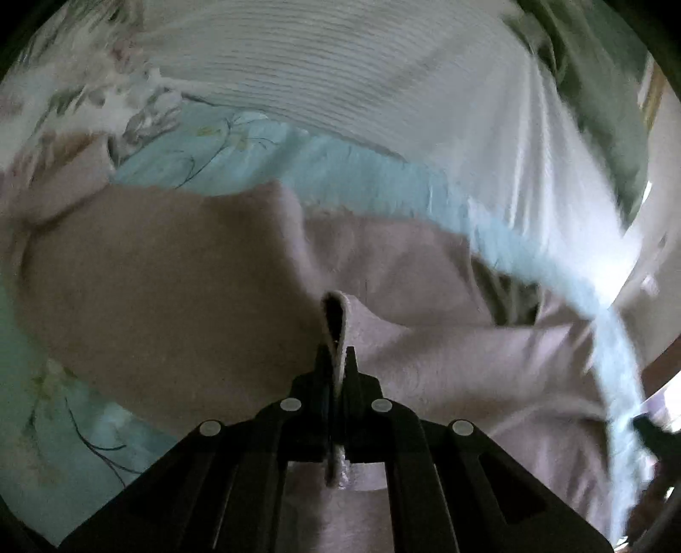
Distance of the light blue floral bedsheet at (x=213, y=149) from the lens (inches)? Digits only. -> 8.9
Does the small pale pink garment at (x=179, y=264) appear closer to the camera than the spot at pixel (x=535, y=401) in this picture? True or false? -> true
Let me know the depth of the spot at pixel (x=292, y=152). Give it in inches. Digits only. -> 10.3
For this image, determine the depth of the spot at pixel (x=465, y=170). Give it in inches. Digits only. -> 13.1
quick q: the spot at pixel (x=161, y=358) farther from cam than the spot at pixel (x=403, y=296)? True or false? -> false
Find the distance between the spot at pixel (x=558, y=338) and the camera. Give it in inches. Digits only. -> 10.9
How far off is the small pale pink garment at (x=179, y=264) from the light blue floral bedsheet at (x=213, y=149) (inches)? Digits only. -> 5.6
